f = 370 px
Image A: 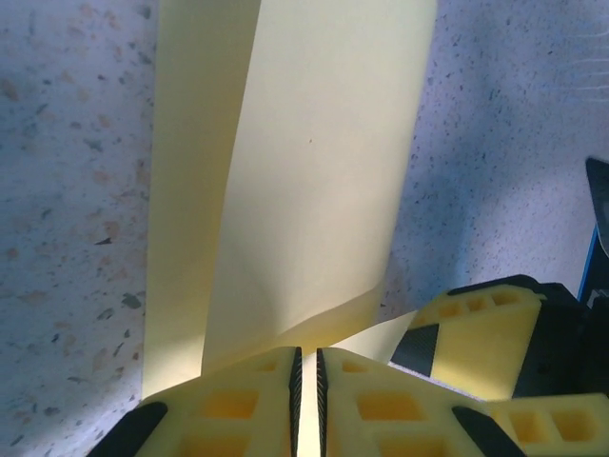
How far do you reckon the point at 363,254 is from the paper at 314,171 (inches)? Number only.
1.7
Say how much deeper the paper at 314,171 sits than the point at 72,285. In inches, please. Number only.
1.5
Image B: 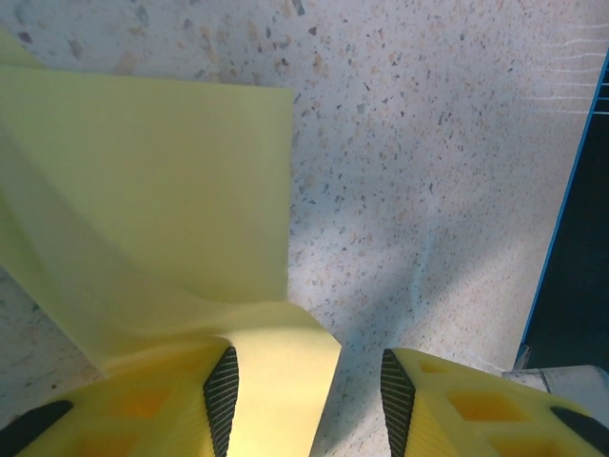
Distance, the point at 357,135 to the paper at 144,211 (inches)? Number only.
3.1
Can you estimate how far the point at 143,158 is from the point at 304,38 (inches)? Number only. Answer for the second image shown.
2.2
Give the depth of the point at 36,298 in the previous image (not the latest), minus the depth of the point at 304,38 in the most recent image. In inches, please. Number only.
-1.0
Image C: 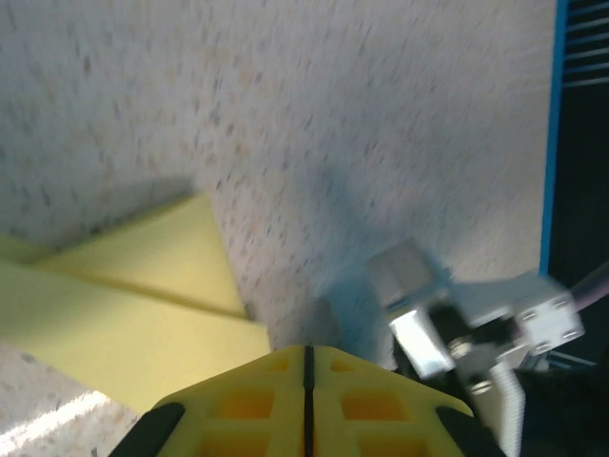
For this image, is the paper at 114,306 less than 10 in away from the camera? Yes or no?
Yes
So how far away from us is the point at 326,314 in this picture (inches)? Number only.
8.0
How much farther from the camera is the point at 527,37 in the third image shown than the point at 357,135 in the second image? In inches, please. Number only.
10.0
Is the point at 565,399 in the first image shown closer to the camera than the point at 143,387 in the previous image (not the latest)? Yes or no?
No
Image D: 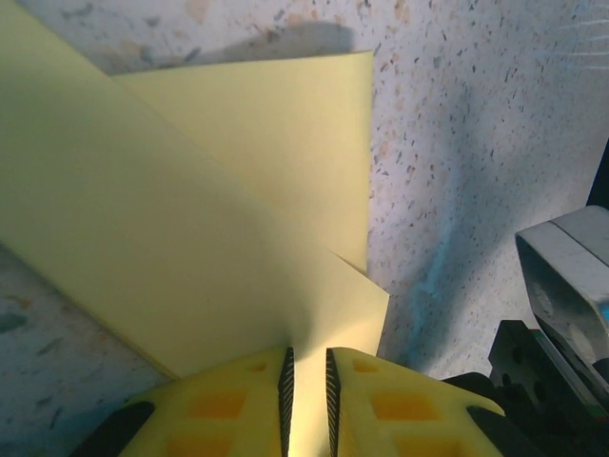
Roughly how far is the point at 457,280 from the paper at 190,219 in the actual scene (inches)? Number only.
5.9
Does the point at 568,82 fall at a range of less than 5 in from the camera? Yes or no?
No
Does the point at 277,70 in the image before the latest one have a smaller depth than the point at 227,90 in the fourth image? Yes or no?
No
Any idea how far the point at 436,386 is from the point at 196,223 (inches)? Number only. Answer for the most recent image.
2.1
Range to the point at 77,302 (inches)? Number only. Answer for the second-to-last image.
4.5
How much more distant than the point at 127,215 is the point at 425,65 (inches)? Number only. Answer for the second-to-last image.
4.8
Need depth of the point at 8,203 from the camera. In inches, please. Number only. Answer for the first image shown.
2.7
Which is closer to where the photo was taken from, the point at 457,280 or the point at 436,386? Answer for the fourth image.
point at 436,386
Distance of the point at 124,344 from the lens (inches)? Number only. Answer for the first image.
3.5
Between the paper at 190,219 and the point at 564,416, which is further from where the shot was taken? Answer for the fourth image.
point at 564,416
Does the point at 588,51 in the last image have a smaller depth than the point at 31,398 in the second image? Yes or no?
No
